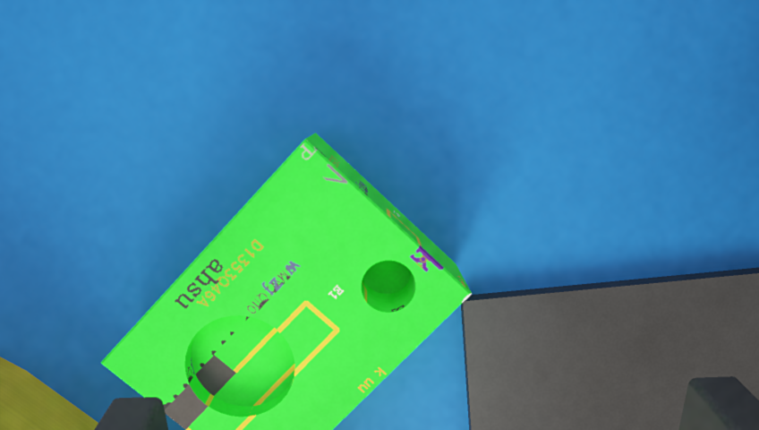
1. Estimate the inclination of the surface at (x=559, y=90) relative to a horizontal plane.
0 degrees
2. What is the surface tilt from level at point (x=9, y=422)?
90 degrees
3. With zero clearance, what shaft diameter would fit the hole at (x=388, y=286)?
1.3 centimeters
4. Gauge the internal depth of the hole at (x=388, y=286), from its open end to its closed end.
1.4 centimeters
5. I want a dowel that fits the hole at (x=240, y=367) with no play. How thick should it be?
2.7 centimeters
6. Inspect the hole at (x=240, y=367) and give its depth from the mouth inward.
0.5 centimeters
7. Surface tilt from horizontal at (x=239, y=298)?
0 degrees
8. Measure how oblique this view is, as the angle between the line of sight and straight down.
12 degrees
